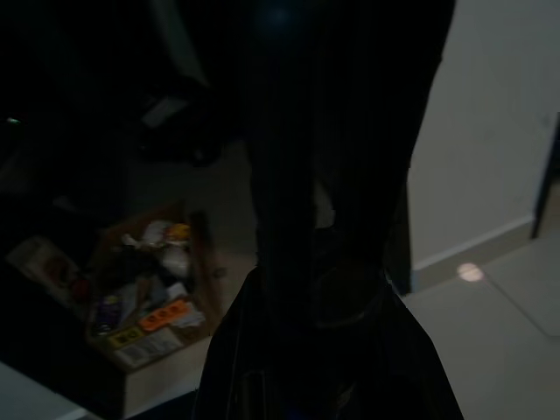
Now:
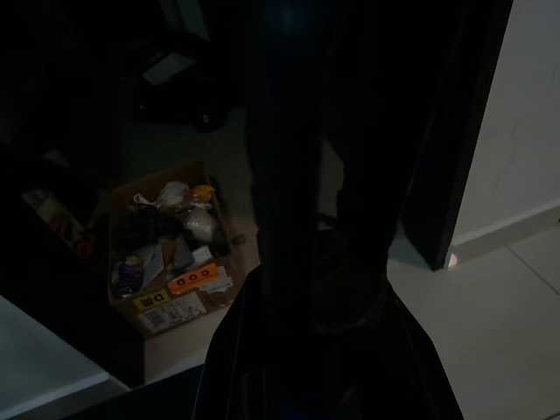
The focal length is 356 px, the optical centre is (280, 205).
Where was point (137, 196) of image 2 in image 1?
[125, 236]
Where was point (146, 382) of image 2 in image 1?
[127, 415]
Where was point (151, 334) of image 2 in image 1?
[132, 369]
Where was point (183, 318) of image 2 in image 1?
[160, 352]
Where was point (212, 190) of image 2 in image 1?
[187, 228]
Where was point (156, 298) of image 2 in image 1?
[130, 335]
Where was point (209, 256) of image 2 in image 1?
[181, 292]
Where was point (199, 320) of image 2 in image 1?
[179, 353]
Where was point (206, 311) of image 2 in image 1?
[183, 345]
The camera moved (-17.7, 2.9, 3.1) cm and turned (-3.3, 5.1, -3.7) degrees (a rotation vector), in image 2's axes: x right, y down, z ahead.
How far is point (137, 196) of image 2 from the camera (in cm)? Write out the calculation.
Match in image 1: (125, 236)
Lens distortion: small
Corrected for the turn = (125, 236) rotated by (3.3, -5.1, 3.7) degrees = (85, 205)
Disparity in x = 85 − 137 = -52 px
Pixels from centre = 85 − 280 = -195 px
Depth = (focal length × move right − pixels from centre × move ahead) ÷ disparity = (356 × (-17.7) − (-195) × 3.1) ÷ (-52) = (-6301.2 − (-604.5)) ÷ (-52) = -5696.7 ÷ (-52) = 109.6 cm
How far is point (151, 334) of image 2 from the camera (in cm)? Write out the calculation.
Match in image 1: (132, 369)
Lens distortion: small
Corrected for the turn = (132, 369) rotated by (3.3, -5.1, 3.7) degrees = (87, 340)
Disparity in x = 87 − 151 = -64 px
Pixels from centre = 87 − 280 = -193 px
Depth = (focal length × move right − pixels from centre × move ahead) ÷ disparity = (356 × (-17.7) − (-193) × 3.1) ÷ (-64) = (-6301.2 − (-598.3)) ÷ (-64) = -5702.9 ÷ (-64) = 89.1 cm
